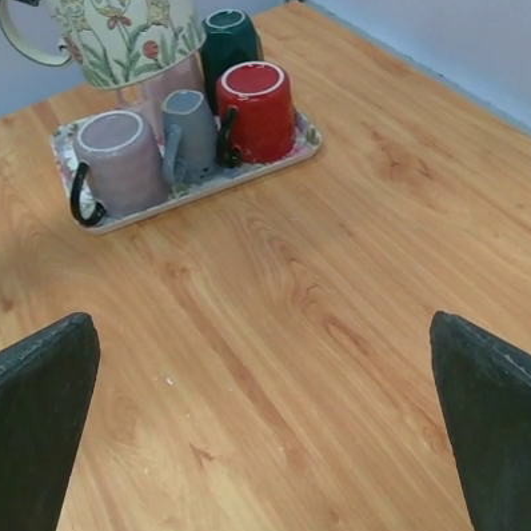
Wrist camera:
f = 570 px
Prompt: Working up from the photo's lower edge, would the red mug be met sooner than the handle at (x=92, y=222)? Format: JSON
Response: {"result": "no"}

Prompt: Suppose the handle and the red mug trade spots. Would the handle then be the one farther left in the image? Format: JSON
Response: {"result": "no"}

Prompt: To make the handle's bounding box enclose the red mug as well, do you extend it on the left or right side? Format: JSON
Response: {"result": "right"}

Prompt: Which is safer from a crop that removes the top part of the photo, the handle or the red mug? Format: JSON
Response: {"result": "the handle"}

